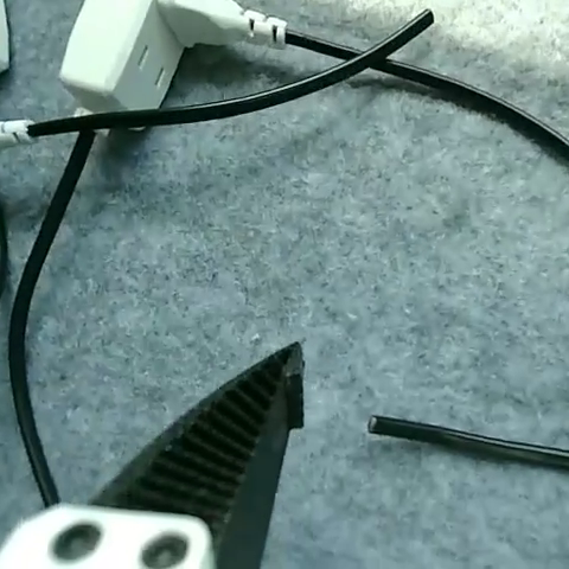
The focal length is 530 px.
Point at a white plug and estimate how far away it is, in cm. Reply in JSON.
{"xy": [219, 18], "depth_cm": 16.4}
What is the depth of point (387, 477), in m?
0.15
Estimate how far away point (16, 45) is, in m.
0.20
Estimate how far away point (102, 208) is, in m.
0.18
